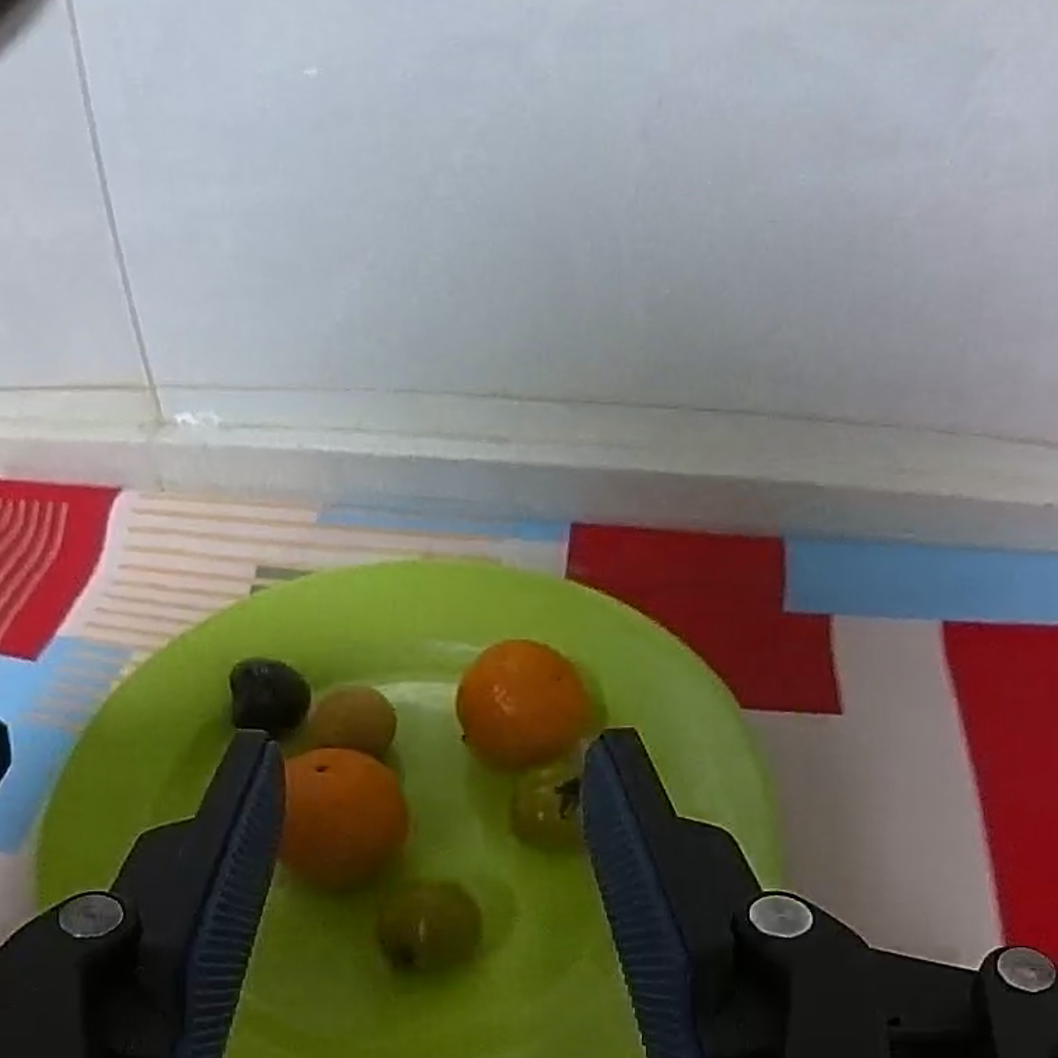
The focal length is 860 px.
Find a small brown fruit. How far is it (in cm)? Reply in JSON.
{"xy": [351, 718], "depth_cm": 25.9}
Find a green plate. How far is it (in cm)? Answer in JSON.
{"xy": [393, 1043], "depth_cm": 19.2}
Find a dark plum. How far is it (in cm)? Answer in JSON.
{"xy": [269, 691], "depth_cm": 26.9}
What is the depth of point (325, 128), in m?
0.28
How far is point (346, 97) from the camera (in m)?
0.28
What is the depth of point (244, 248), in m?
0.32
